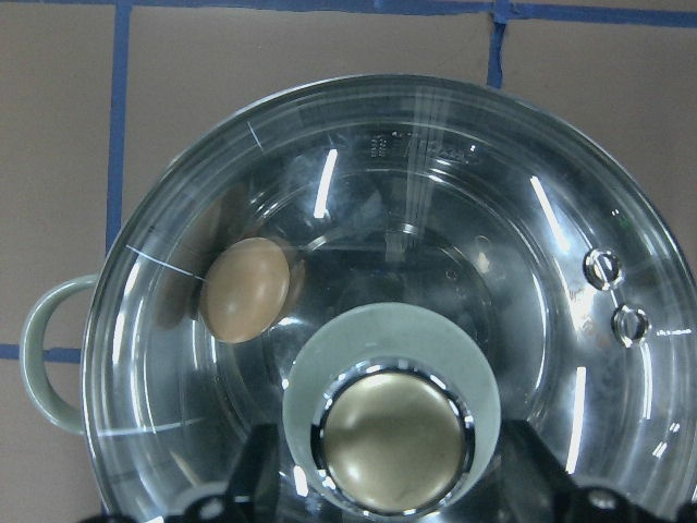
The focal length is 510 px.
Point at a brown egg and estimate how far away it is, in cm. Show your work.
Pixel: (245, 286)
Edges: (208, 326), (282, 252)
Span in the image = sqrt((282 - 208)^2 + (326 - 252)^2) = 105 px
True span ≈ 5.3 cm
Distance = focal length * true span / span in the image = 510 * 5.3 / 105 = 25.7 cm
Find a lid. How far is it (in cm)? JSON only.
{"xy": [441, 198], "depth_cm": 26.7}
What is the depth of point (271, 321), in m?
0.27
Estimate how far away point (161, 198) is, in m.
0.20
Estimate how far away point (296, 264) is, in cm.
28.5
